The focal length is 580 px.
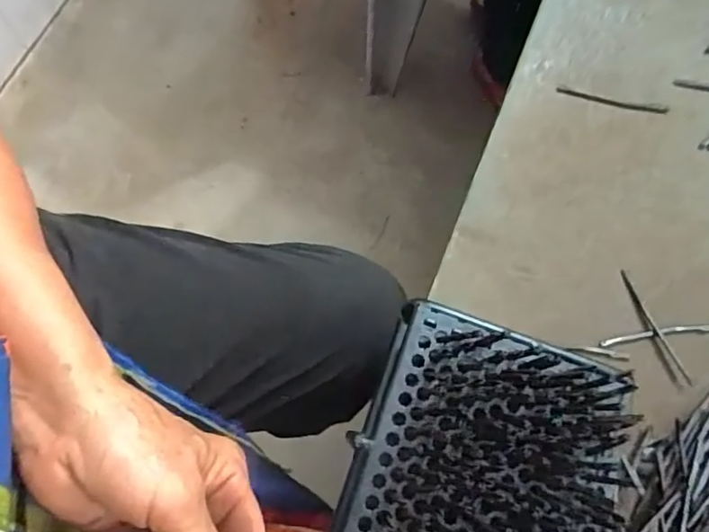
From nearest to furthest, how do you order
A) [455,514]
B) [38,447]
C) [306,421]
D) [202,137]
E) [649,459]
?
[38,447]
[455,514]
[649,459]
[306,421]
[202,137]

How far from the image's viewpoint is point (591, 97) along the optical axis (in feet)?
1.61

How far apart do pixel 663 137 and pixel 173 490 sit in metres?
0.46

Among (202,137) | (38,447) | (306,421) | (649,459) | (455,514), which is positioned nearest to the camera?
(38,447)

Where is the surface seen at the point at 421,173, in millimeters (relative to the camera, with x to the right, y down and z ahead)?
(123, -169, 1058)

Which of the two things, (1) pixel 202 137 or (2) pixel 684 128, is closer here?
(2) pixel 684 128

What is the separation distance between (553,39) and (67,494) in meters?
0.48

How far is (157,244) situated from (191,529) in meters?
0.23

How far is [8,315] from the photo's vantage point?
261mm

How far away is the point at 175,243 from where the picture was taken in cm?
42.3

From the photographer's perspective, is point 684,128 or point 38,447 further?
point 684,128

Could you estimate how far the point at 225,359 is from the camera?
401mm

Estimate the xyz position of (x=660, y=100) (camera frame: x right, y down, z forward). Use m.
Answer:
(0.263, -0.142, 0.494)

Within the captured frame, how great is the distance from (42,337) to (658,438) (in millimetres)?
400

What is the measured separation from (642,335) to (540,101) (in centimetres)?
20.8

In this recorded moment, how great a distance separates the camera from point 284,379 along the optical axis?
420 mm

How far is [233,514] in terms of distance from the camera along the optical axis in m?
0.28

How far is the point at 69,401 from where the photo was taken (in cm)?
25.0

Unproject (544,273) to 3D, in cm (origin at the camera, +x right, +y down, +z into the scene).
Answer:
(14.7, 0.6, 44.4)

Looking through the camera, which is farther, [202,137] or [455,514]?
[202,137]

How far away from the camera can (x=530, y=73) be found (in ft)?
1.58

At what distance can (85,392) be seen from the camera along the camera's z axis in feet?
0.83

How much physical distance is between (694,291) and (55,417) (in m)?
0.45
